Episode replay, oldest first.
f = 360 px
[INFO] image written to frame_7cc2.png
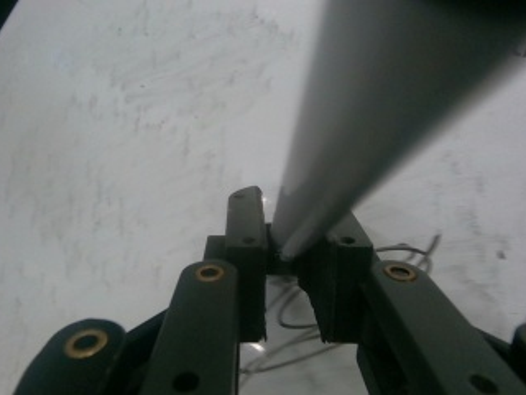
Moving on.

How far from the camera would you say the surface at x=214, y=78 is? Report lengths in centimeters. It's 16.5 centimetres away.
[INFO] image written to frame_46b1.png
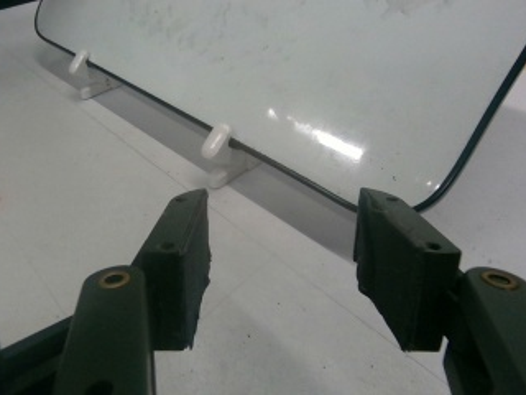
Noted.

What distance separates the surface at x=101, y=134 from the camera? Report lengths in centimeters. Close to 26.7 centimetres.
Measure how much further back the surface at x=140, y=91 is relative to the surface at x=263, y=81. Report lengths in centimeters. Around 4.8 centimetres deeper.
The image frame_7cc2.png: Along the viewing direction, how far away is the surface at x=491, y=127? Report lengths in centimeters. 10.8 centimetres, roughly.
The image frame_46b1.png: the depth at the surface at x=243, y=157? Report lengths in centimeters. That's 22.3 centimetres.
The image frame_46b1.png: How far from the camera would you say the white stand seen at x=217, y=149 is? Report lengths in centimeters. 20.2 centimetres, roughly.
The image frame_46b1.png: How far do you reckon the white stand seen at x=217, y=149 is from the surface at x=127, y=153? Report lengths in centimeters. Estimated: 8.5 centimetres.
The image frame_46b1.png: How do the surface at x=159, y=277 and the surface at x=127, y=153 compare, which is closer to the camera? It's the surface at x=159, y=277.
